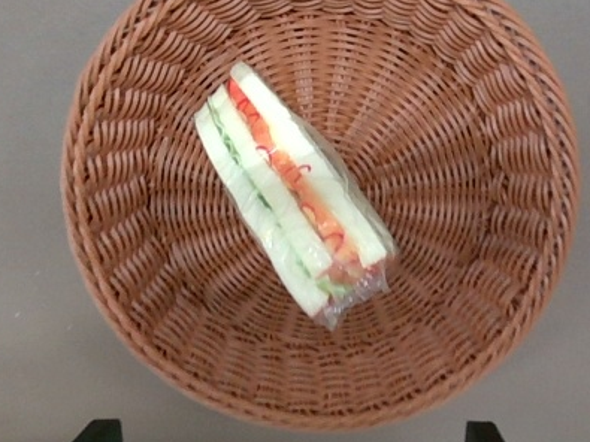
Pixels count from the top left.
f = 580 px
1. Which one's nearer, the point at <84, 9> or the sandwich at pixel <292, 194>?
The sandwich at pixel <292, 194> is nearer the lens.
2. Tell me the distance from the viewpoint to the point at <392, 148>. Use centimetres.
Looks like 35.7 cm.
3. Would you say the point at <554, 262> or the point at <587, 327> is farther from the camera?
the point at <587, 327>
4. Tell which is farther away: the point at <347, 236> or the point at <139, 384>.
the point at <139, 384>
